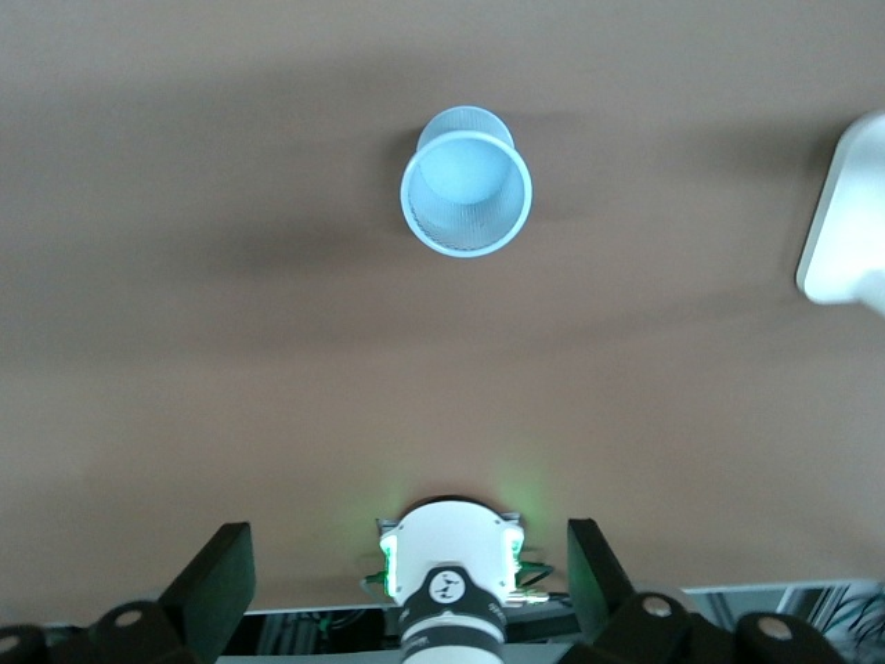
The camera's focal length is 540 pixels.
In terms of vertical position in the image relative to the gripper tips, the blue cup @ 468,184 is further up.
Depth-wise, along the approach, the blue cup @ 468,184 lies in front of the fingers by 309 mm.
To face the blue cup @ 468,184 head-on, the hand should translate 33 mm to the right and 152 mm up.
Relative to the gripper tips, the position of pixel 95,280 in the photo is higher.
